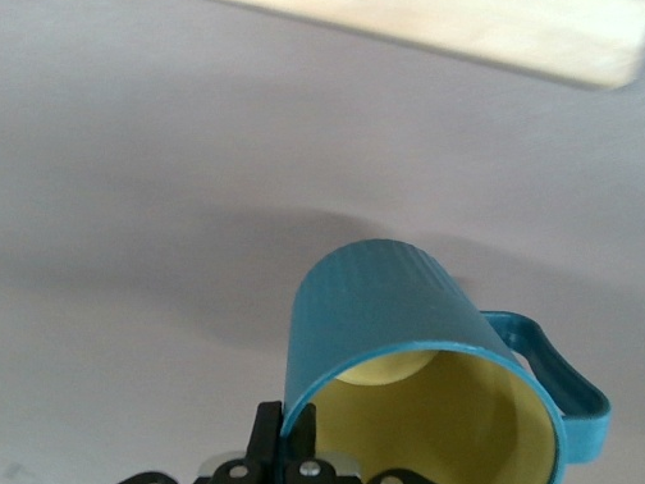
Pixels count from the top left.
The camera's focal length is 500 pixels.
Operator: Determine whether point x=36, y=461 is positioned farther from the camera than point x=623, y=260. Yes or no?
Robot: Yes
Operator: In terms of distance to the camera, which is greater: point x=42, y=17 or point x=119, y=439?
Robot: Point x=119, y=439
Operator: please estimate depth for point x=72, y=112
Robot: 27 cm
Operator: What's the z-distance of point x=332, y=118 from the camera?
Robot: 26 cm
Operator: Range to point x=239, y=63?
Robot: 25 cm
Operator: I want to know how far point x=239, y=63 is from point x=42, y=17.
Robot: 11 cm
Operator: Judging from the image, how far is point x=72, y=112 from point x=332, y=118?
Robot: 15 cm
